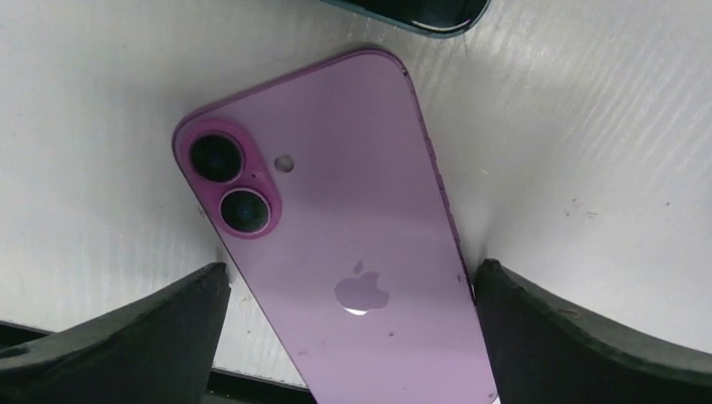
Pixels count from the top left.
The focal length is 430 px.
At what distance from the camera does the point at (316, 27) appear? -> 11.9 centimetres.
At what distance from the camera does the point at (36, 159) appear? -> 13.7 centimetres.
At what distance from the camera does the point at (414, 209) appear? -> 14.0 centimetres.
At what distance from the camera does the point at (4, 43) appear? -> 12.2 centimetres.
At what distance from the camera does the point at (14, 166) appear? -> 13.8 centimetres.
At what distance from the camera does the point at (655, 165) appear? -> 13.6 centimetres.
